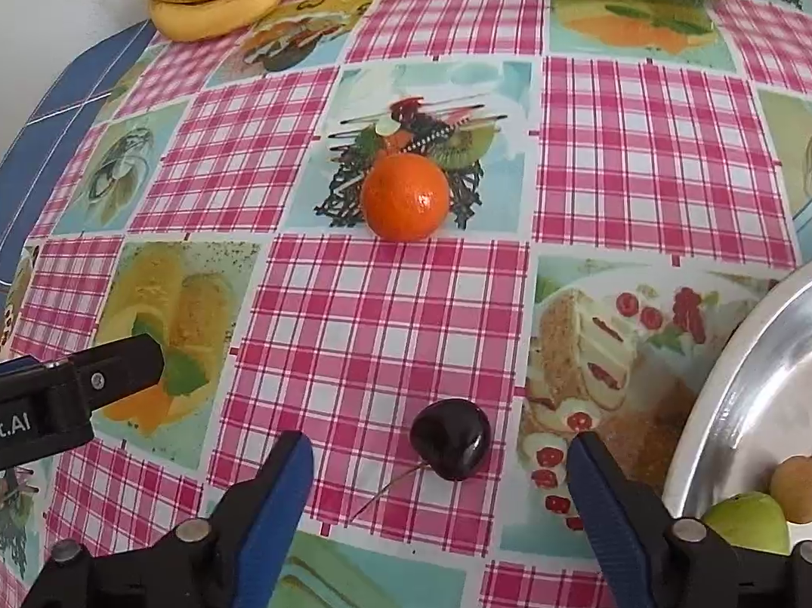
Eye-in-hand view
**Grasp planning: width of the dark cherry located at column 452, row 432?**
Probably around 1.0 inches.

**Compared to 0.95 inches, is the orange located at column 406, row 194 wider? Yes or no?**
yes

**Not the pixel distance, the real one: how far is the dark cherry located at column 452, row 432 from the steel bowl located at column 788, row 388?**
5.2 inches or so.

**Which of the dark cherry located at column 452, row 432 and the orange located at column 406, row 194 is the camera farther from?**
My answer is the orange.

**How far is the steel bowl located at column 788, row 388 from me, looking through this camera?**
About 5.5 inches from the camera.

